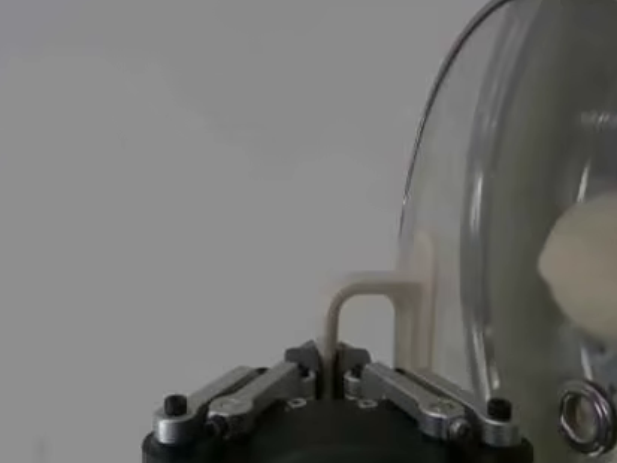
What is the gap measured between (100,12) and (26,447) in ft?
1.489

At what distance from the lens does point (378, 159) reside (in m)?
0.498

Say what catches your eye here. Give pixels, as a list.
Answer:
- glass lid [519,184]

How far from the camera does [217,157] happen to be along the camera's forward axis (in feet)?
1.606

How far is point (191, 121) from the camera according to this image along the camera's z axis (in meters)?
0.486

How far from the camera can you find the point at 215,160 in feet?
1.607

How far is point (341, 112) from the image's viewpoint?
49.3 centimetres

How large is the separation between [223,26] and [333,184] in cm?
18.8

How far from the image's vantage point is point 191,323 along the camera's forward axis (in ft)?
1.653

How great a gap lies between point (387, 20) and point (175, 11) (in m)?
0.208

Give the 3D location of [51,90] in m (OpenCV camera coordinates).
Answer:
(-0.256, -0.140, 0.481)

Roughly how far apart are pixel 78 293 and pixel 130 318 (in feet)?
0.196

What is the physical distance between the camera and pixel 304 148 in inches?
19.42

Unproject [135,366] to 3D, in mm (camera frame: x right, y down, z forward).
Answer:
(-181, 141, 506)

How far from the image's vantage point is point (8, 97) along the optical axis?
1.574 ft
